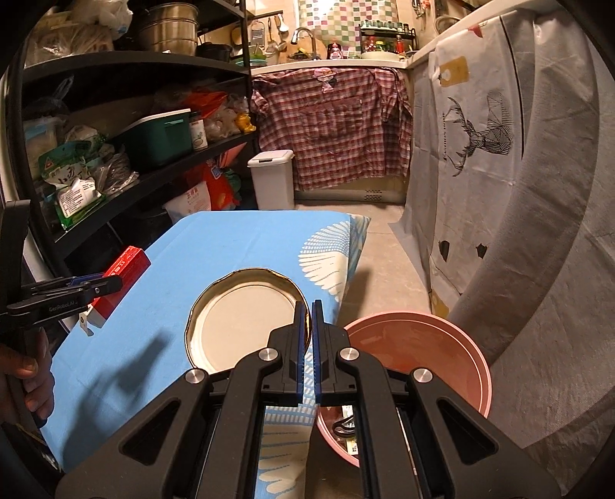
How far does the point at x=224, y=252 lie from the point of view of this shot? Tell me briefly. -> Seen from the camera, the point at x=224, y=252 lies at a depth of 45.4 cm.
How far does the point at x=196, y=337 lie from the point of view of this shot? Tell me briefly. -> Seen from the camera, the point at x=196, y=337 lies at a depth of 12.7 cm.
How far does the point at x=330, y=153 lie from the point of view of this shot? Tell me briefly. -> Seen from the camera, the point at x=330, y=153 lies at a depth of 115.4 cm.
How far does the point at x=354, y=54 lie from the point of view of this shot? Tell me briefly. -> Seen from the camera, the point at x=354, y=54 lies at a depth of 123.9 cm.
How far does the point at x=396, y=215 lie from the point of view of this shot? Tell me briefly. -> Seen from the camera, the point at x=396, y=215 lies at a depth of 120.9 cm.
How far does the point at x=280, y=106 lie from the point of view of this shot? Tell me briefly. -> Seen from the camera, the point at x=280, y=106 lies at a depth of 104.8 cm.
